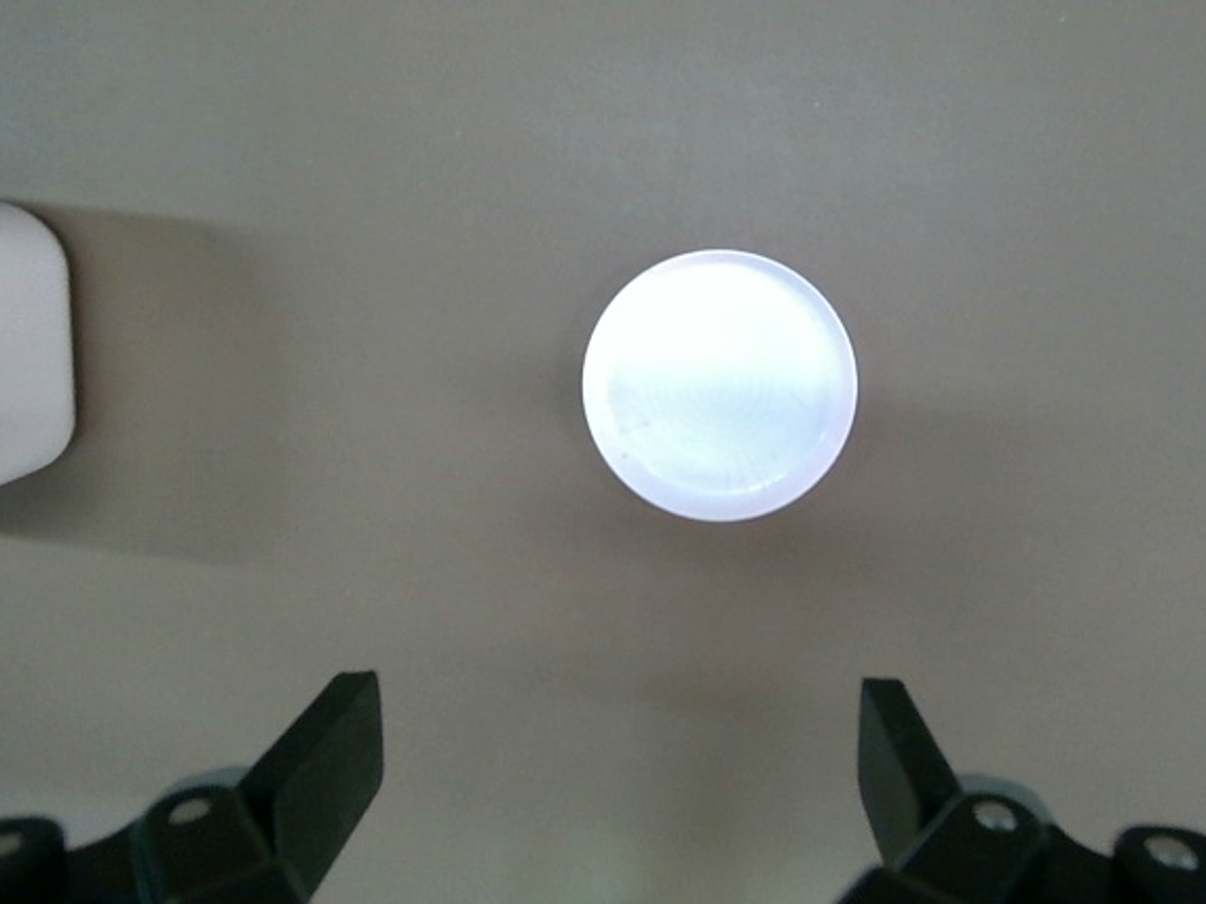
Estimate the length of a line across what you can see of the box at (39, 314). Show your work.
Actual size: about 17.9 cm
Endpoints: (39, 216), (39, 469)
Size in pixels = 469 - 216 = 253 px
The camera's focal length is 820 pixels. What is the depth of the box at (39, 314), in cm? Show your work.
Distance = focal length * actual size / size in pixels = 820 * 17.9 / 253 = 58.0 cm
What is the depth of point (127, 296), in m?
0.593
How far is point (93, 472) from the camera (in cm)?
62.1
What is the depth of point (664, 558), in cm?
59.5
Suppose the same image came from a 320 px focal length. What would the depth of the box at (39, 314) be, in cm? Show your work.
Distance = focal length * actual size / size in pixels = 320 * 17.9 / 253 = 22.6 cm
